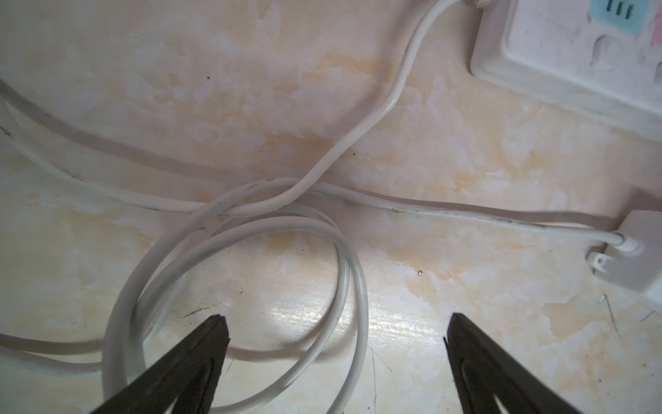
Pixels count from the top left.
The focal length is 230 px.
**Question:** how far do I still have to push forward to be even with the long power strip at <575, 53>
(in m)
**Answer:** 0.082

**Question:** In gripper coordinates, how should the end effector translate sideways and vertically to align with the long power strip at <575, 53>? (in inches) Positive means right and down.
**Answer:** [5.3, -3.8]

